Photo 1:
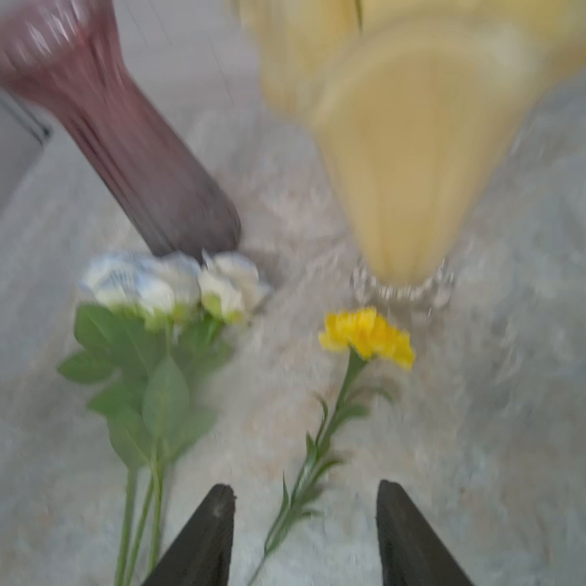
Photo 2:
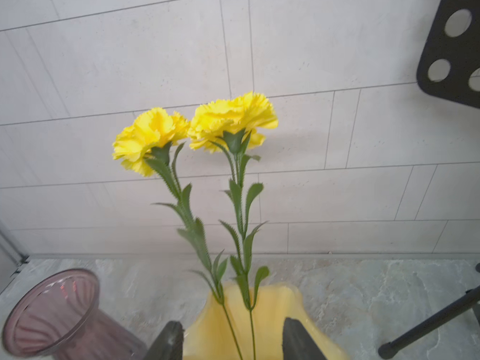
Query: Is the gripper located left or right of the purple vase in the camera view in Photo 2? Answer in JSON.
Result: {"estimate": "right"}
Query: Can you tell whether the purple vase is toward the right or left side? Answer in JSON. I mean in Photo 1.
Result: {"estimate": "left"}
